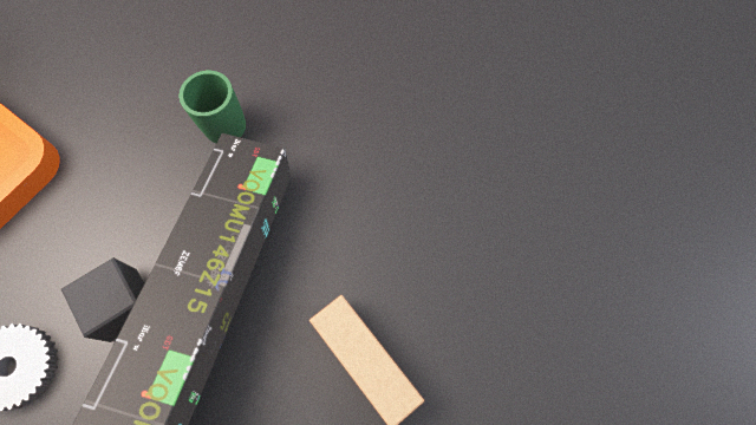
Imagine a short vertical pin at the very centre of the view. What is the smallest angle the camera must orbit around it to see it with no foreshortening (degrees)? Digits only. 71
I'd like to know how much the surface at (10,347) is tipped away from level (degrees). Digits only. 0
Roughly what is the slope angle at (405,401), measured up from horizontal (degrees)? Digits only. 0
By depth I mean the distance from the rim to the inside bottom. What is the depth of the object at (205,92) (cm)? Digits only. 3.8
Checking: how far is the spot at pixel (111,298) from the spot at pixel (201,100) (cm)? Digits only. 13.3
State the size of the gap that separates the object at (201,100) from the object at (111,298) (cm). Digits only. 9.2
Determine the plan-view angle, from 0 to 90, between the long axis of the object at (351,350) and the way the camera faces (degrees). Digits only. 38
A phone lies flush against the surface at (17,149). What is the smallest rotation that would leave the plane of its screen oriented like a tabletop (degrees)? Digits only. 0
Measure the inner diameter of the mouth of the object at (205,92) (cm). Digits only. 2.7
